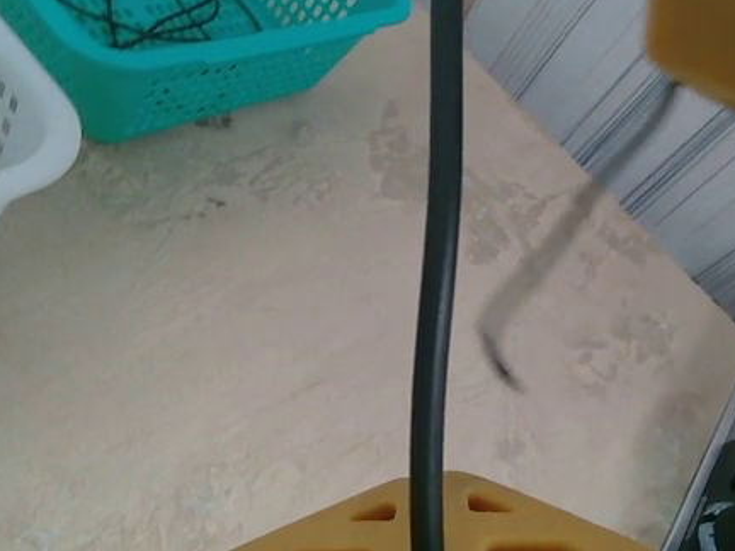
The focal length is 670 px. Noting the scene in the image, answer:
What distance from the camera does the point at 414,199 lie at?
0.530 metres

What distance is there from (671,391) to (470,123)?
30.0cm

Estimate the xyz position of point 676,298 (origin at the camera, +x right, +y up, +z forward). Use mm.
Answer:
(293, -22, 608)

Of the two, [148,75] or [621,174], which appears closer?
[148,75]

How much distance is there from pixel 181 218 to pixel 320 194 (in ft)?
0.349

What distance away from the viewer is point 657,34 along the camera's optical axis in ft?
0.339

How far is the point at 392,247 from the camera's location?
0.492 metres

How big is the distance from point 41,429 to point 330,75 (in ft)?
1.200

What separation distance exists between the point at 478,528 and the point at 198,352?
0.331m

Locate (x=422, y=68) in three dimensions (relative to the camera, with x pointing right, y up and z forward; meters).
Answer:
(0.054, 0.201, 0.637)

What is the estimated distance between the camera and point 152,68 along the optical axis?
345 millimetres

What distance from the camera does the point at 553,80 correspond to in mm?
713

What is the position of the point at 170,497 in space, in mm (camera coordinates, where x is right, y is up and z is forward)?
(-97, -110, 339)

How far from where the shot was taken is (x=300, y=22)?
0.552 meters

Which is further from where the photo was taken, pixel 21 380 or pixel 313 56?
pixel 313 56

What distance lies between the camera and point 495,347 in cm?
48.1

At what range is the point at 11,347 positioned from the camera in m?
0.347

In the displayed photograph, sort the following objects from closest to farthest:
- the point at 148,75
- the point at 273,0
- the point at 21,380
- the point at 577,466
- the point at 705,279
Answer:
the point at 21,380
the point at 148,75
the point at 577,466
the point at 273,0
the point at 705,279

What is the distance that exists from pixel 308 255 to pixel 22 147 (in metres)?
0.190

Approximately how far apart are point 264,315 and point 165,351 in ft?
0.210

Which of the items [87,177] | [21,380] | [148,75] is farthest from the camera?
[87,177]

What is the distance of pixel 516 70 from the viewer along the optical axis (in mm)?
737
